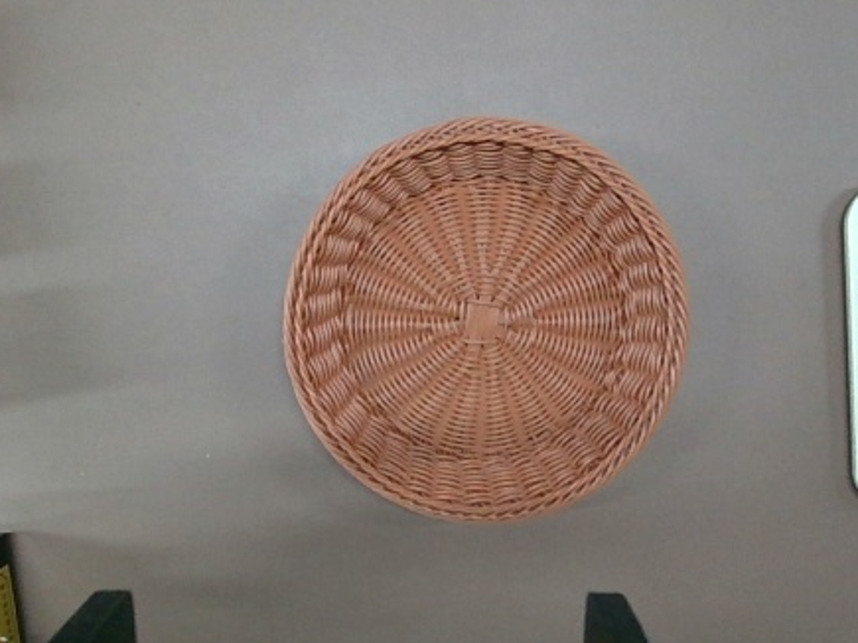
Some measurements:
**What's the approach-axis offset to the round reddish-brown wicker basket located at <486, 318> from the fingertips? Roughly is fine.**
Roughly 17 in ahead of the tips.

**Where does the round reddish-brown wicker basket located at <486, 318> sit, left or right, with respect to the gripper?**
My answer: right.

